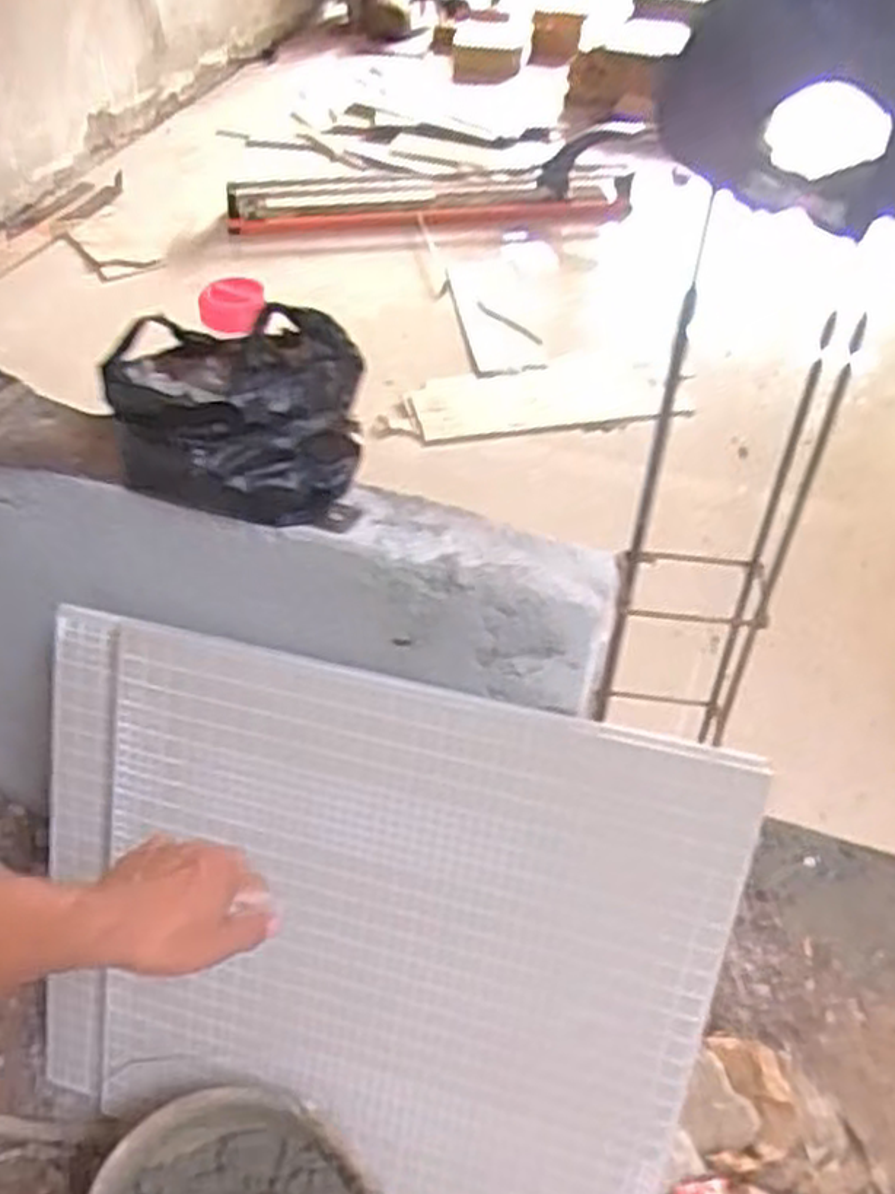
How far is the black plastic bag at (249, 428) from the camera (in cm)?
91.0
